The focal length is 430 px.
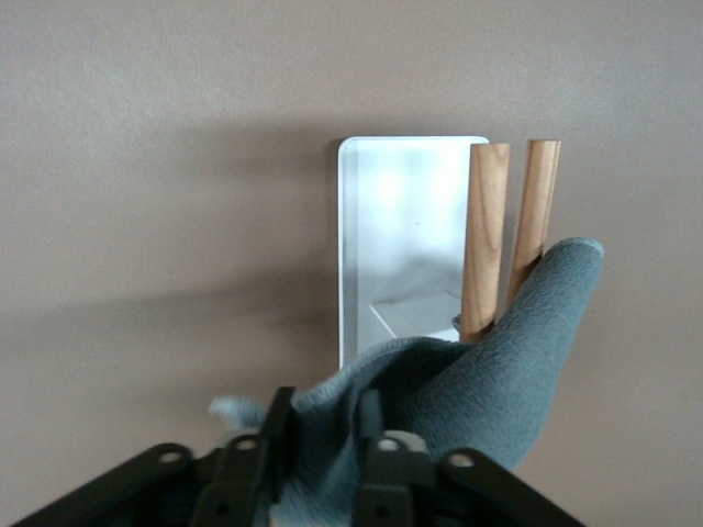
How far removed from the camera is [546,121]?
301mm

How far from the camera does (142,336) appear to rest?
0.907 ft

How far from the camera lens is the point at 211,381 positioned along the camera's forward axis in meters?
0.298

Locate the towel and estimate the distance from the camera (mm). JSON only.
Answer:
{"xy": [483, 373], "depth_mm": 159}

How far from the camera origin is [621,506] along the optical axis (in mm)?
453

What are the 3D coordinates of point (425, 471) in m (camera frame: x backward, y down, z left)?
(-0.111, 0.053, -0.018)

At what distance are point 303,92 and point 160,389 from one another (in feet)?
0.714

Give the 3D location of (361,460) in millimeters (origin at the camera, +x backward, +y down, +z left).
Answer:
(-124, 56, -2)

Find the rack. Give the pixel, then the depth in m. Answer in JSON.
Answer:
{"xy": [402, 240], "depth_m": 0.295}

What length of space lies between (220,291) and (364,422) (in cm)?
17.5

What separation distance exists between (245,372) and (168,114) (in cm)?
17.5

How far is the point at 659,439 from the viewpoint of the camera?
1.429 ft

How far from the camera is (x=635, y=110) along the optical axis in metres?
0.315

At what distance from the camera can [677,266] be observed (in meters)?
0.371

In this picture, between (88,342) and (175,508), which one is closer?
(175,508)

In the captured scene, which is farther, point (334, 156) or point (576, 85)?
point (576, 85)

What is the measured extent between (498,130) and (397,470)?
10.03 inches

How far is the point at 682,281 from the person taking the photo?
378mm

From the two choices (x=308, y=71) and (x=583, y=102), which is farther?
(x=583, y=102)
